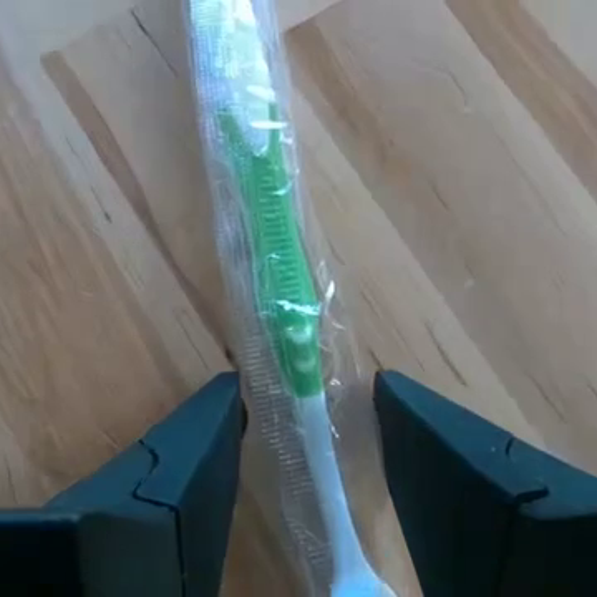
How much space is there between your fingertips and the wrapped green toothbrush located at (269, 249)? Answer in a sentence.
I'd put it at 3.1 centimeters.

